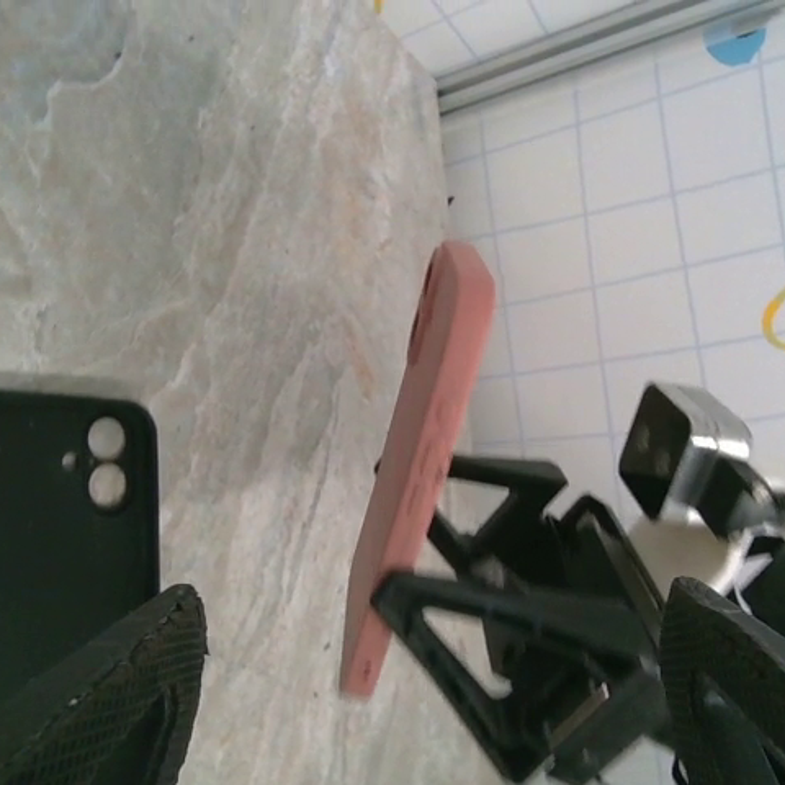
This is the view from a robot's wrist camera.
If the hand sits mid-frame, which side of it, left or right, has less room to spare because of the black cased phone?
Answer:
left
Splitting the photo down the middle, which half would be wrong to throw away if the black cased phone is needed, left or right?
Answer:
left
